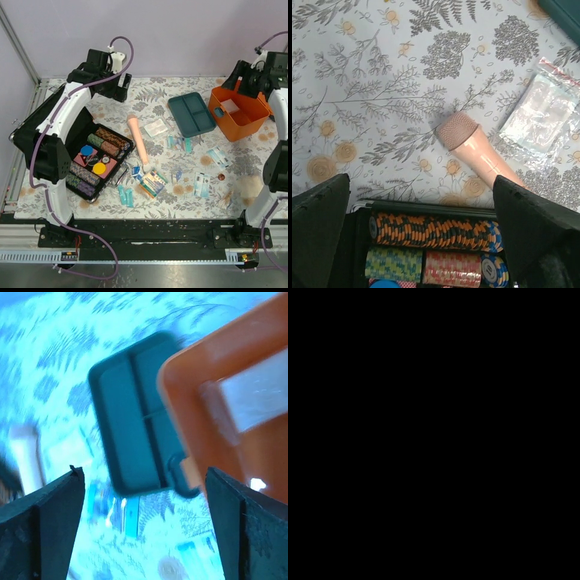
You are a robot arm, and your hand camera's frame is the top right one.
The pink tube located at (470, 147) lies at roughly 0.30 m from the camera.
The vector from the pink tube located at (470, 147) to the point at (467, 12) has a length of 0.17 m.
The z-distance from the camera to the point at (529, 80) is 0.34 m.
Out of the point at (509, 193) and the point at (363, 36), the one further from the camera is the point at (363, 36).
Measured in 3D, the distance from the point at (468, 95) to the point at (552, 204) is 0.25 m.
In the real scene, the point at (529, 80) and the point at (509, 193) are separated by 0.26 m, point to point.
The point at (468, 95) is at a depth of 0.34 m.
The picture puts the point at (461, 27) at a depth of 0.33 m.
